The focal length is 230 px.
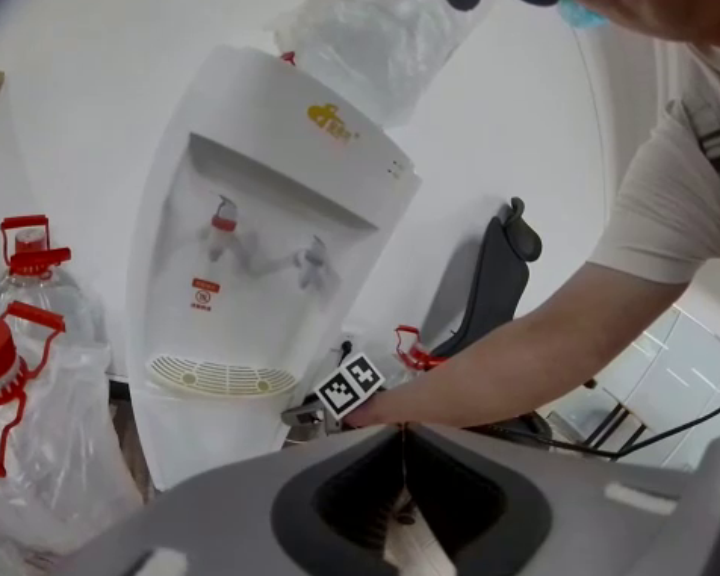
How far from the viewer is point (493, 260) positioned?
729 millimetres

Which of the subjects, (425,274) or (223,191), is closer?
(223,191)

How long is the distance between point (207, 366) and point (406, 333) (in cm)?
53.4

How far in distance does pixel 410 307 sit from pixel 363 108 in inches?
25.92

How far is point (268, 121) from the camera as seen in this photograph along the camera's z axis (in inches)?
7.98

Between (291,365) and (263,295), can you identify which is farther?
(291,365)

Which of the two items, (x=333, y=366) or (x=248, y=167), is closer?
(x=248, y=167)

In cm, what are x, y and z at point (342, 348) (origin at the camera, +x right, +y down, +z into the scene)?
(-6.2, 20.7, 76.7)

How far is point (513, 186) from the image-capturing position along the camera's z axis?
0.785 metres

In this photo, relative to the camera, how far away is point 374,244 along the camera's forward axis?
0.326 m

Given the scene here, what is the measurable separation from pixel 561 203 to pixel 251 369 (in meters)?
1.631

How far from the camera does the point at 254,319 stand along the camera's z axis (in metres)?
0.324

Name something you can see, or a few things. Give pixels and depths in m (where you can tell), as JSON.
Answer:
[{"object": "white water dispenser", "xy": [271, 186]}, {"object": "drip tray", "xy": [218, 377], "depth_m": 0.307}]

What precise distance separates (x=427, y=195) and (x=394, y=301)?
0.365 m

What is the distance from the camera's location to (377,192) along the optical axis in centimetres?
28.5

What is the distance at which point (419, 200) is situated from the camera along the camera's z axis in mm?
655

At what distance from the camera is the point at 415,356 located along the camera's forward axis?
2.037ft

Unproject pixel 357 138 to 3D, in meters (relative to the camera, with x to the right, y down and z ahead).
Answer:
(-0.007, -0.172, 0.243)
